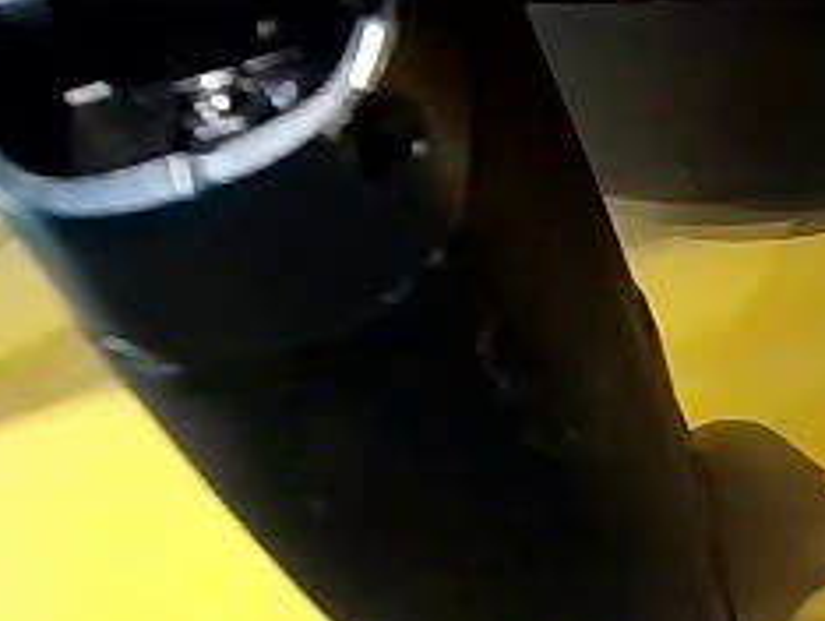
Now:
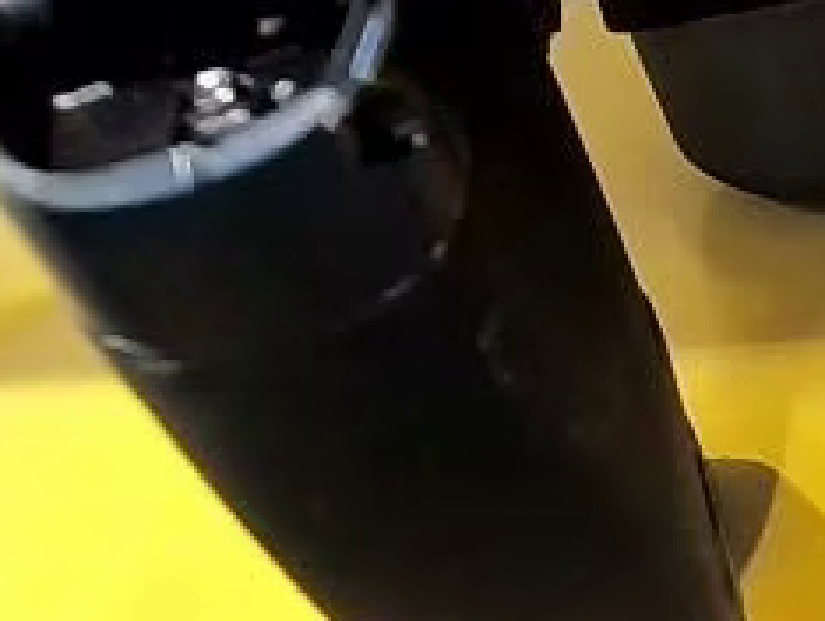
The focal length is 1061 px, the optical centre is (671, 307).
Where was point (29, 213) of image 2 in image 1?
on the gripper
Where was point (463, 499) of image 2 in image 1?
on the gripper
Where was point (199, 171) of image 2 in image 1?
on the gripper
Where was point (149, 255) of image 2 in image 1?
on the gripper
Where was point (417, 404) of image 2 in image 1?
on the gripper
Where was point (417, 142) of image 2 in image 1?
on the gripper
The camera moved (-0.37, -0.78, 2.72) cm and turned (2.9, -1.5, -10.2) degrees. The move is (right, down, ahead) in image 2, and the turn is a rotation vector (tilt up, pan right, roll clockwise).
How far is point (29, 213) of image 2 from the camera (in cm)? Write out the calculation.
In image 1: it moves with the camera, so can't triangulate
Depth by eye ≈ 5.6 cm
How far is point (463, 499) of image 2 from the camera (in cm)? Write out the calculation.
In image 1: it moves with the camera, so can't triangulate
Depth by eye ≈ 6.8 cm
